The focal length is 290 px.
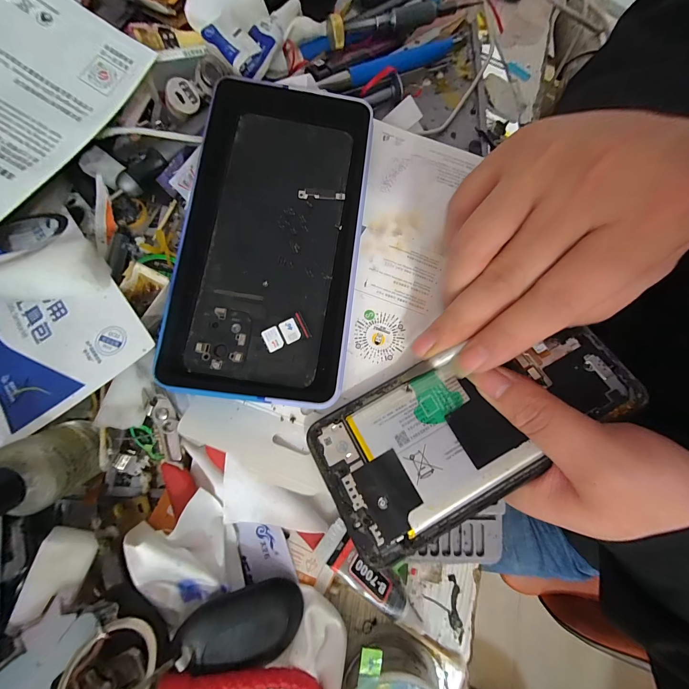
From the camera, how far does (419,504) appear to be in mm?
140

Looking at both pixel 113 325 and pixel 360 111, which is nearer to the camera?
pixel 113 325

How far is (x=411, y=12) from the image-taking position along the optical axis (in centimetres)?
21.5

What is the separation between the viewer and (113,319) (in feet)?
0.510

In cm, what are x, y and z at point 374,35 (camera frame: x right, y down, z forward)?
(2.2, -22.7, 21.6)

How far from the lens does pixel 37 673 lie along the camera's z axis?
0.116 m

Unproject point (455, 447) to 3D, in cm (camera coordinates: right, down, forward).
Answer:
(5.6, 5.2, 14.7)

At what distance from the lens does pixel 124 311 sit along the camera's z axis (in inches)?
6.17

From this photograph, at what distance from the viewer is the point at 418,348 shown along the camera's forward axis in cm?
15.6

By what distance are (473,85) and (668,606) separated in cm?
32.6

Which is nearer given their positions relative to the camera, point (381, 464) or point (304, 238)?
point (381, 464)

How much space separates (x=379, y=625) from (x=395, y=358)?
14.2cm

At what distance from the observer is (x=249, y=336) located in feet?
0.533

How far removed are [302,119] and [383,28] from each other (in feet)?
0.369

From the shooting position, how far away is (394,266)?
182 millimetres

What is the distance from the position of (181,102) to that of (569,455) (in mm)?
288

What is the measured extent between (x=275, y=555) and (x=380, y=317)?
0.140m

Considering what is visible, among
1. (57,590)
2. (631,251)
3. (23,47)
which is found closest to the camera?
(631,251)

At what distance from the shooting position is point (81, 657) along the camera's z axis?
11.5cm

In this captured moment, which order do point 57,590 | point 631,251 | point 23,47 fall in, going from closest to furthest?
point 631,251, point 57,590, point 23,47

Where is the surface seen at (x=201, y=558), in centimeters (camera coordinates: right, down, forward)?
(-6.9, 10.2, 14.0)

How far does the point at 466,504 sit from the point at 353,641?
0.096 m

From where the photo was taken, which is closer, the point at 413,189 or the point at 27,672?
the point at 27,672
